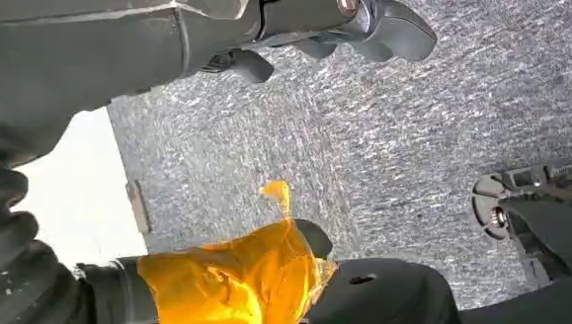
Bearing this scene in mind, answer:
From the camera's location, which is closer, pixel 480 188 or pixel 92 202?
pixel 480 188

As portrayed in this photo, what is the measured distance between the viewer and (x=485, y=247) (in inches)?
25.14

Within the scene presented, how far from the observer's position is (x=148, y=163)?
4.659 feet

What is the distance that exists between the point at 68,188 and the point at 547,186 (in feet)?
4.589

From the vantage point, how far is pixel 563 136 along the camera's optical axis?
0.523 m

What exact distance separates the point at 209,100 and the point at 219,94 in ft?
0.161

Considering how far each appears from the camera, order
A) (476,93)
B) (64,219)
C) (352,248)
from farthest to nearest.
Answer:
1. (64,219)
2. (352,248)
3. (476,93)

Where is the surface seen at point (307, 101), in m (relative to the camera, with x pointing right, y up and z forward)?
(0.046, 0.123, 0.861)

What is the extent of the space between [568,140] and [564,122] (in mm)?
24

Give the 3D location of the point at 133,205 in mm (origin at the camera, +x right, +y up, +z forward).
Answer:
(-527, -154, 1537)

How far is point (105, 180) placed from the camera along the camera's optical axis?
1.533 m

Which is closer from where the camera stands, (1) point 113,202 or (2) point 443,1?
(2) point 443,1

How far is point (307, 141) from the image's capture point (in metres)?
0.878

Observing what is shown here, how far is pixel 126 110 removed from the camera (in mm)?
1481

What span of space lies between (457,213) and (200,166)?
0.750 metres

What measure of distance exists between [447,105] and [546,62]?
6.01 inches

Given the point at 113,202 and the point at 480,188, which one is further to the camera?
the point at 113,202

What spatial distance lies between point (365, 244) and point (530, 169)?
35.6 centimetres

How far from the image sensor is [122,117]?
1.520m

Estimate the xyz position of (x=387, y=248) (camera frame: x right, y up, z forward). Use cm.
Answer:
(19.2, -16.2, 77.9)

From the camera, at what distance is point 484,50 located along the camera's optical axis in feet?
1.894

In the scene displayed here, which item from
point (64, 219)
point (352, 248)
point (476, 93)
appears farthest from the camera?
point (64, 219)

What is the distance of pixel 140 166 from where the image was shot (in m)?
1.461
